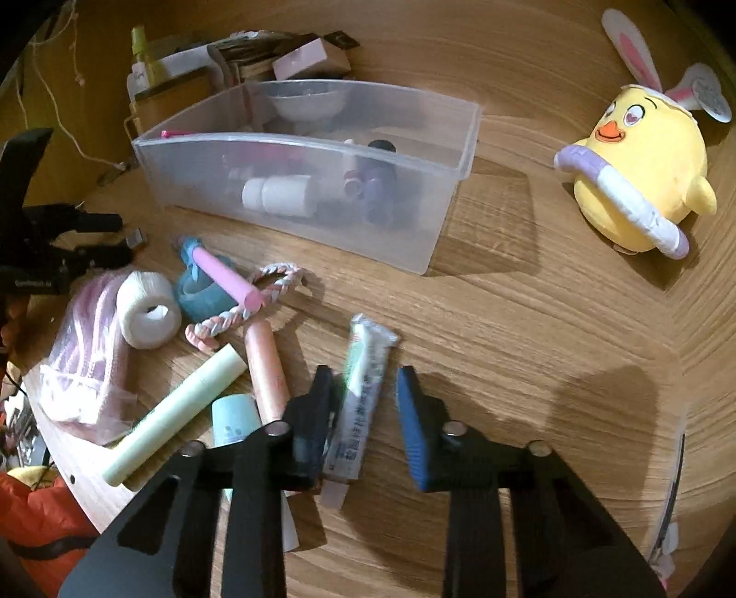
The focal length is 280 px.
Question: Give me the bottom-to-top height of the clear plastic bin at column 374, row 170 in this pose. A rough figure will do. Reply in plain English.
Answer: As it sits, the clear plastic bin at column 374, row 170 is 76 mm tall.

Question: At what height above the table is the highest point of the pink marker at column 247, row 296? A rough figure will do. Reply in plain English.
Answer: Measured up from the table, the highest point of the pink marker at column 247, row 296 is at 46 mm.

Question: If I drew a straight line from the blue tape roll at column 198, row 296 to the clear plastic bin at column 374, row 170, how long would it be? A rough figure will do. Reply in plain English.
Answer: distance from the blue tape roll at column 198, row 296 to the clear plastic bin at column 374, row 170 is roughly 107 mm

